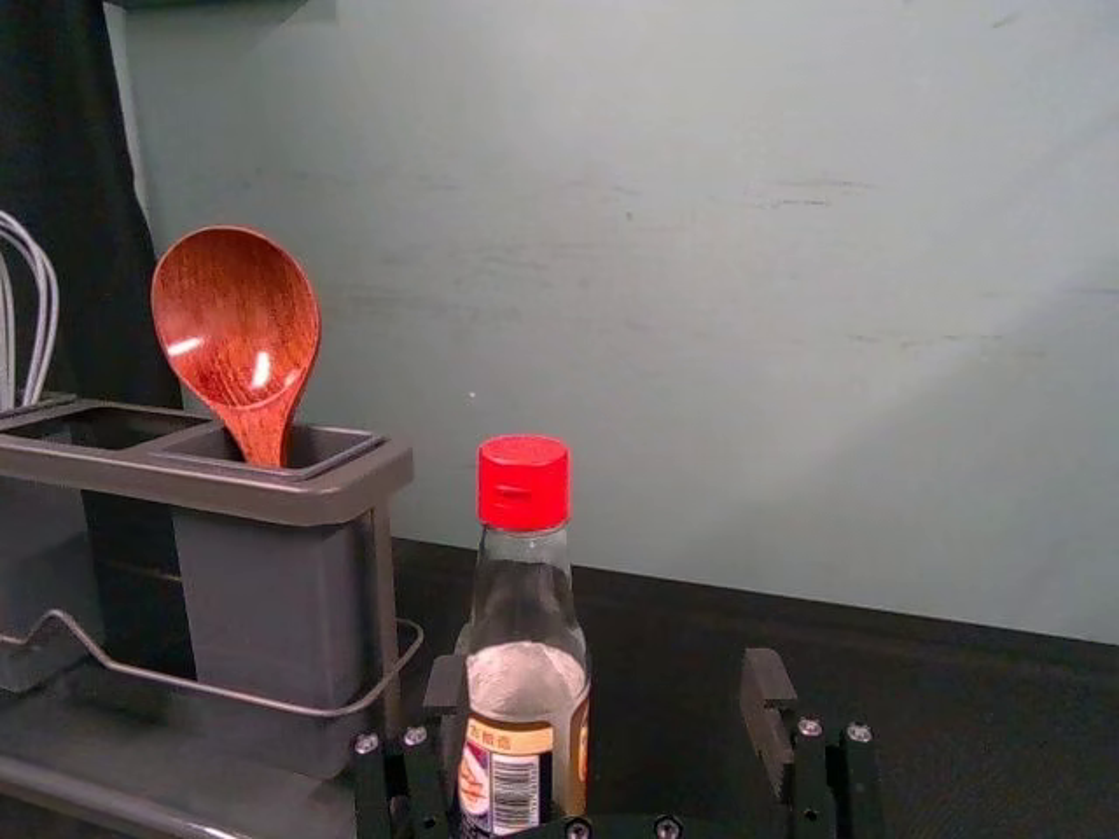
<question>Estimate the red cap's real width, not how big it looks in the image.
a. 7.8 centimetres
b. 12.9 centimetres
c. 4.6 centimetres
d. 2.8 centimetres</question>
<answer>d. 2.8 centimetres</answer>
